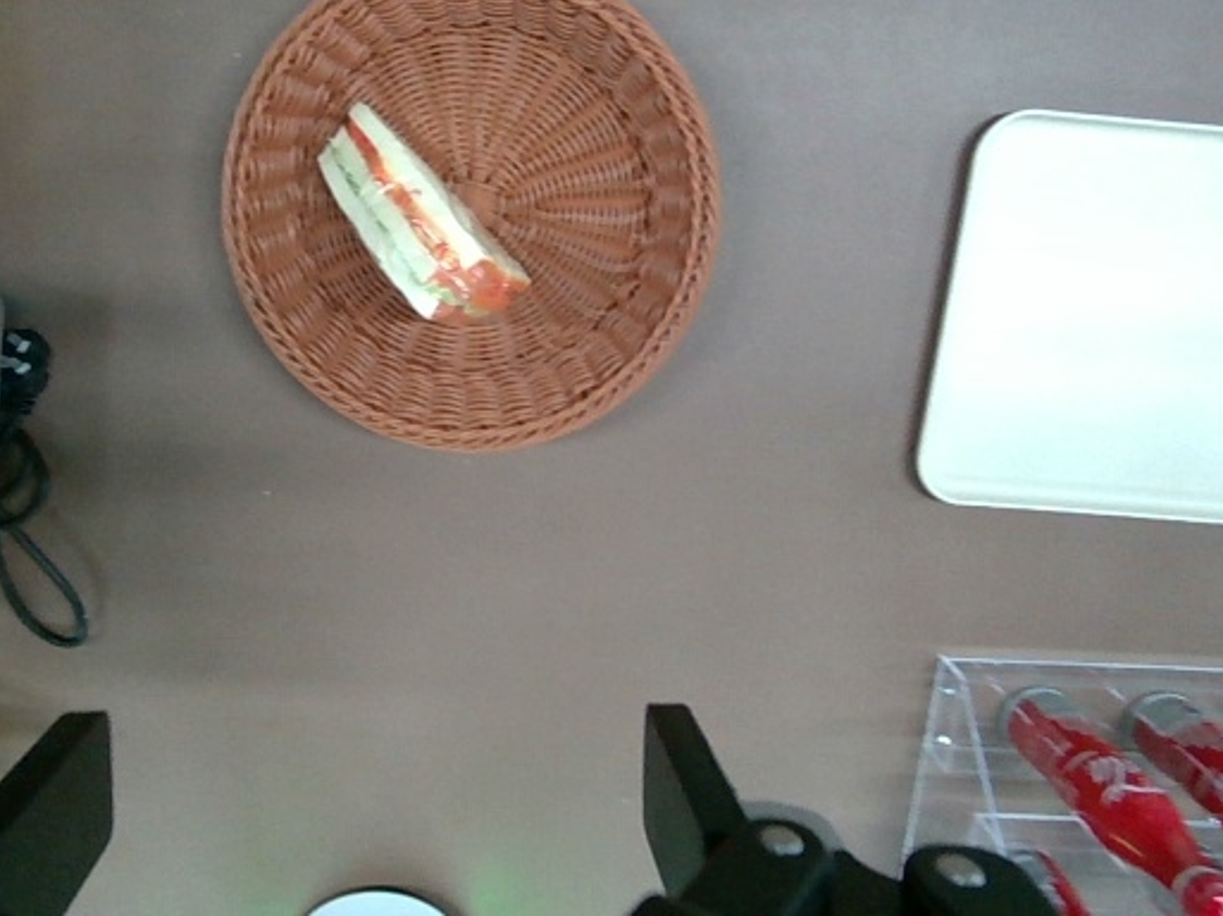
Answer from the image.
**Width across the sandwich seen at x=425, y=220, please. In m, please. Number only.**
0.056

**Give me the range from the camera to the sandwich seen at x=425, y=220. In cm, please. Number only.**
49.9

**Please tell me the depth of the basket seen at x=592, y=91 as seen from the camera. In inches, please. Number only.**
22.4

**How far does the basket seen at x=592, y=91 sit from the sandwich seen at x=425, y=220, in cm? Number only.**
14.9

